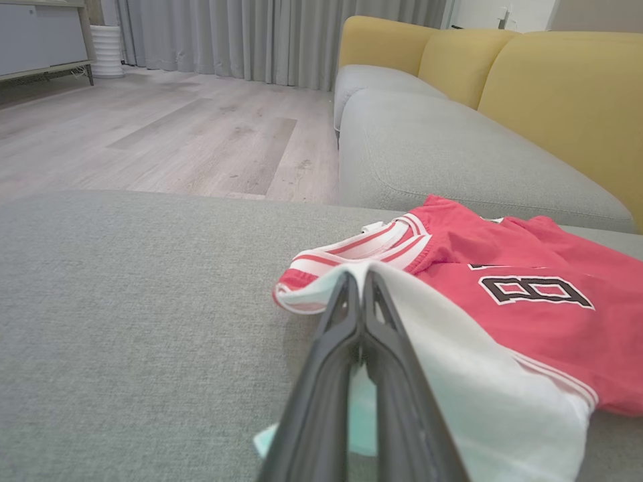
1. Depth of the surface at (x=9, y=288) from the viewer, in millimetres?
233
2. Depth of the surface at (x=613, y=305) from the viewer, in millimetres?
198
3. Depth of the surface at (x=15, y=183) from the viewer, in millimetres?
1149
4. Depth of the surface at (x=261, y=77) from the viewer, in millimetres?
3340
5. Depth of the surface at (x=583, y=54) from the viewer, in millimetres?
850
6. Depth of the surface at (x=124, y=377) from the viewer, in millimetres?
175
